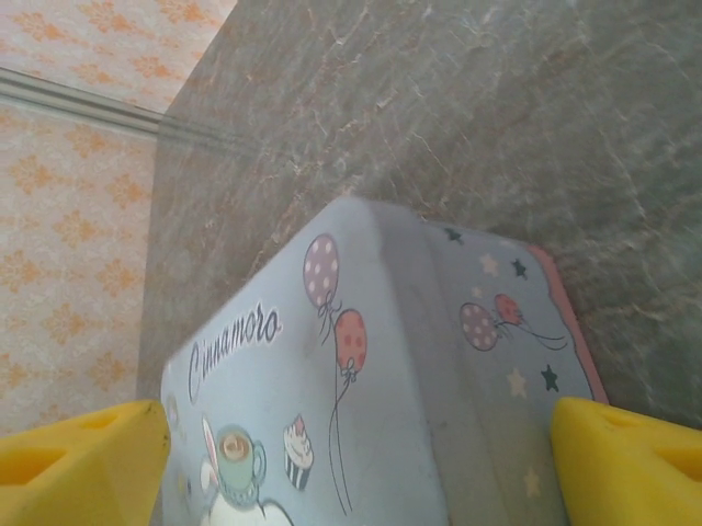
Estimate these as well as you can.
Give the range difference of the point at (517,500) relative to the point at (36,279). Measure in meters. -0.528 meters
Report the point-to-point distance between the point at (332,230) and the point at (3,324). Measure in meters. 0.683 meters
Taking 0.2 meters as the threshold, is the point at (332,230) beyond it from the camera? no
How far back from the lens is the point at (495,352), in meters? 0.097 meters
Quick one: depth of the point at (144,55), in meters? 0.550 meters
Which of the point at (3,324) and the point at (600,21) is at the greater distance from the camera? the point at (3,324)
